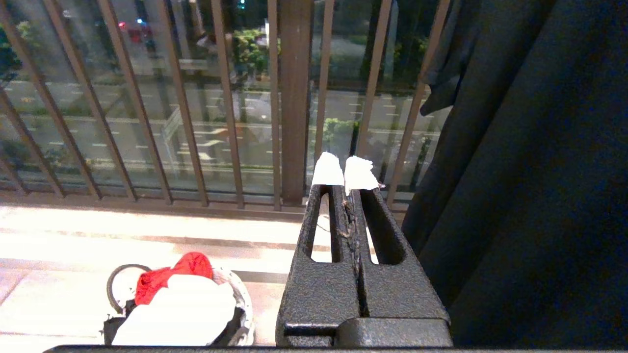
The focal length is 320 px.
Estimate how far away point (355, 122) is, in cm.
91.0
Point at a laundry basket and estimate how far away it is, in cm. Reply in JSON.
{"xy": [243, 304], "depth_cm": 86.4}
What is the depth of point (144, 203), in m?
1.127
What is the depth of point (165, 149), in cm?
100.8
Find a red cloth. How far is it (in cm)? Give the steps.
Pixel: (168, 272)
Edges: (136, 291), (209, 262)
Apparent span = √((209 - 136)² + (291 - 262)²) = 79 px
True span ≈ 20.8 cm
Depth = focal length × true span / apparent span = 320 × 20.8 / 79 = 84.3 cm
